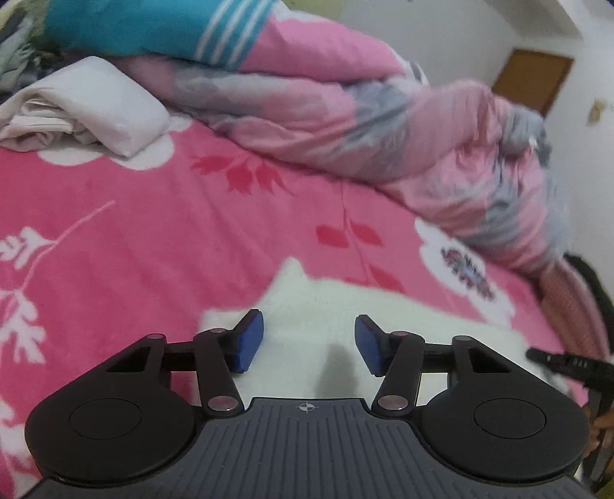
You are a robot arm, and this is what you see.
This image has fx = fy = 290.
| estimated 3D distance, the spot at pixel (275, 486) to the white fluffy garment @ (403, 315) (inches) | 7.5 |
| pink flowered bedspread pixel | (154, 230) |
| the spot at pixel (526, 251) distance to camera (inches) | 22.1 |
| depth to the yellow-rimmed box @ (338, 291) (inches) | Can't see any yellow-rimmed box |
